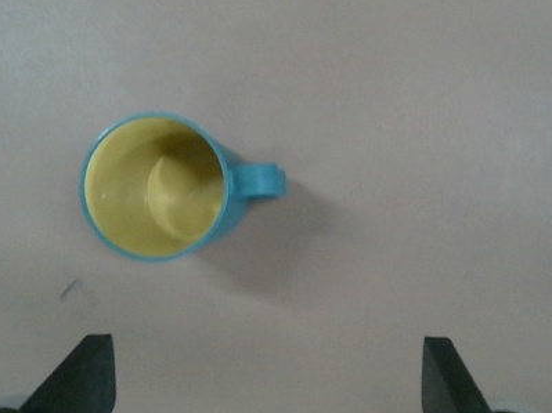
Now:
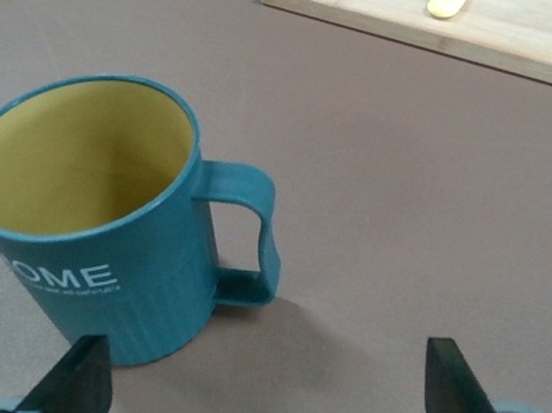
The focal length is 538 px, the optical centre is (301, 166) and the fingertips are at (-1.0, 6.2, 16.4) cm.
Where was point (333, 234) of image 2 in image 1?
[316, 120]
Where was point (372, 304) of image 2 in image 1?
[351, 172]
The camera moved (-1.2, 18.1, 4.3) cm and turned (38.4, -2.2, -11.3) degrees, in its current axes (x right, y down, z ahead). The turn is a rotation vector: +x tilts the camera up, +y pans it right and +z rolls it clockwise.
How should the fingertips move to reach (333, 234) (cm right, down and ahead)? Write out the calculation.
Match in image 1: (316, 120)
Lens distortion: small
With the camera's turn undone = (316, 120) rotated by (-38.4, 2.2, 11.3) degrees = (311, 527)
Shift in y = 527 - 234 = 293 px
Pixels from centre = 527 - 166 = 361 px
Depth = (focal length · move down - pixels from centre · move ahead) / shift = (538 · 18.1 - 361 · 4.3) / 293 = (9737.8 - 1552.3) / 293 = 8185.5 / 293 = 27.9 cm
Right of the camera = (x - centre x) · depth / focal length = (333 - 301) · 27.9 / 538 = 1.7 cm
Down from the camera = (y - centre y) · depth / focal length = (234 - 166) · 27.9 / 538 = 3.5 cm
From the fingertips = (right, down, depth) - fingertips = (1.7, 3.5, 27.9) - (-1.0, 6.2, 16.4) = (2.7, -2.7, 11.5) cm
Would closing now pinch that exact spot? no
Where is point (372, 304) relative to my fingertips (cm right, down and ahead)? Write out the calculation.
Match in image 1: (351, 172)
Lens distortion: small
With the camera's turn undone = (351, 172) rotated by (-38.4, 2.2, 11.3) degrees = (344, 618)
Shift in y = 618 - 304 = 314 px
Pixels from centre = 618 - 166 = 452 px
Depth = (focal length · move down - pixels from centre · move ahead) / shift = (538 · 18.1 - 452 · 4.3) / 314 = (9737.8 - 1943.6) / 314 = 7794.2 / 314 = 24.8 cm
Right of the camera = (x - centre x) · depth / focal length = (372 - 301) · 24.8 / 538 = 3.3 cm
Down from the camera = (y - centre y) · depth / focal length = (304 - 166) · 24.8 / 538 = 6.4 cm
From the fingertips = (right, down, depth) - fingertips = (3.3, 6.4, 24.8) - (-1.0, 6.2, 16.4) = (4.3, 0.2, 8.4) cm
Would closing now pinch that exact spot? no
